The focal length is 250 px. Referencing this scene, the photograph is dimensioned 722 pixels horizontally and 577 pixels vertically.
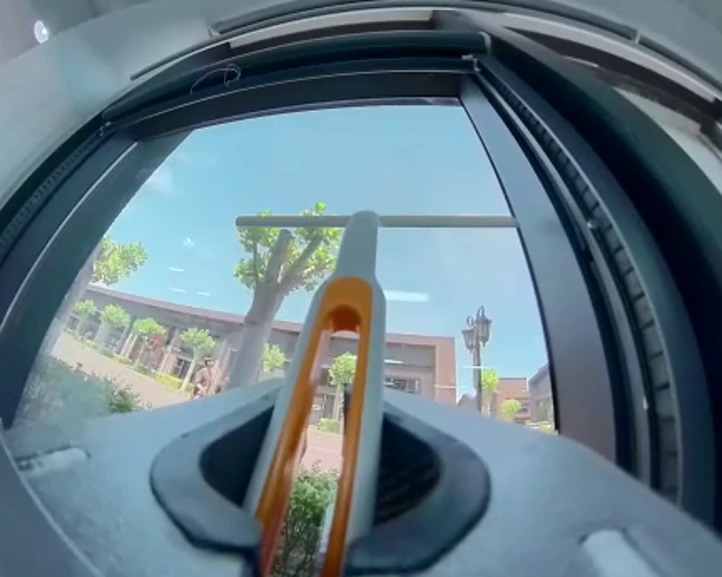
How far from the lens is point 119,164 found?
40.4 centimetres

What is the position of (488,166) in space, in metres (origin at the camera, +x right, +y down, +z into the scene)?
(0.152, -0.136, 0.263)

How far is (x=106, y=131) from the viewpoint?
13.53 inches

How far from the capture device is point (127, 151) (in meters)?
0.420

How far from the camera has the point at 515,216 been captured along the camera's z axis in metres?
0.220

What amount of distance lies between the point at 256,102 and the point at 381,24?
78.8 centimetres

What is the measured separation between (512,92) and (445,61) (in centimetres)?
15.1

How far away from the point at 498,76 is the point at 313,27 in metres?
0.954

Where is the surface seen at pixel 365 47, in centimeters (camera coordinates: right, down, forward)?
(1.7, -35.3, 28.2)

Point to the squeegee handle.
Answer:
[321, 412]

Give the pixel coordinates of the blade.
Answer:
(370, 223)

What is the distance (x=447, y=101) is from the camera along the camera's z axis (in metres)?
0.357

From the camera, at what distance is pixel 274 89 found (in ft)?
1.042

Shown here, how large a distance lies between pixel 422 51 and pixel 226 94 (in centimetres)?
32.1

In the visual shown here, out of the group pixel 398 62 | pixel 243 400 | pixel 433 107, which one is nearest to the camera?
pixel 243 400

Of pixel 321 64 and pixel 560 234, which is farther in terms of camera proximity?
pixel 321 64

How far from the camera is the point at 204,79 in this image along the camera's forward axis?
302 mm

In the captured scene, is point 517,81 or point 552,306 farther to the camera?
point 517,81

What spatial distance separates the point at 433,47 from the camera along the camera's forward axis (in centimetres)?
27.4
